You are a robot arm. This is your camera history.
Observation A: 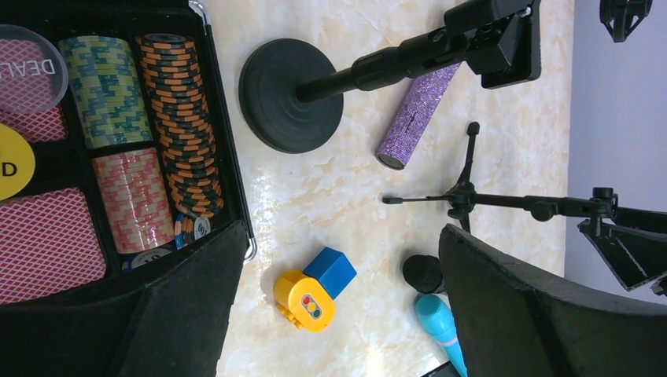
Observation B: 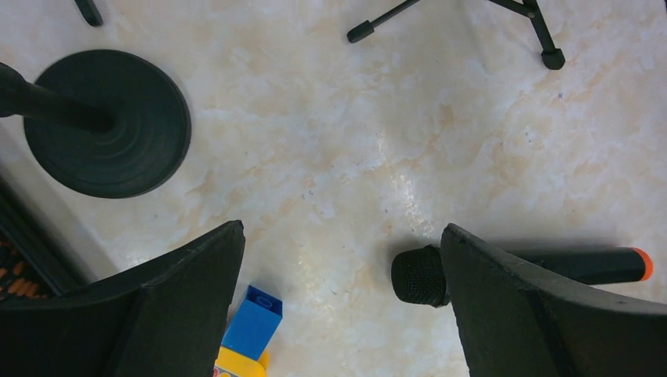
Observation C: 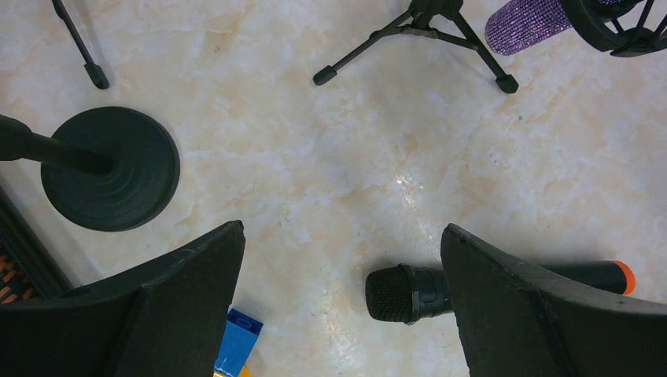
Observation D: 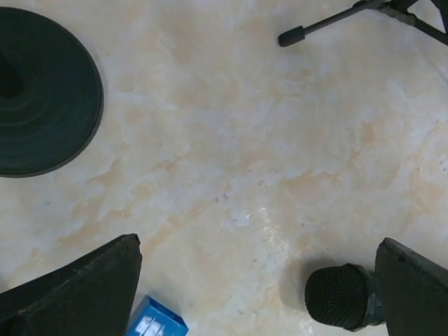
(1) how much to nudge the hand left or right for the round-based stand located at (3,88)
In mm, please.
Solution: left 147
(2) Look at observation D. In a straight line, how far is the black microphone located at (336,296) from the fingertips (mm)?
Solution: 160
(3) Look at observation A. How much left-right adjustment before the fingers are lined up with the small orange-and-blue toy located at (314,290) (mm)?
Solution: left 23
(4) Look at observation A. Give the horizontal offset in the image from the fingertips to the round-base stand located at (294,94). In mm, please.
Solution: left 43
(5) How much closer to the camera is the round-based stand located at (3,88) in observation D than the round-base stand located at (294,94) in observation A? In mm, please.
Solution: 83
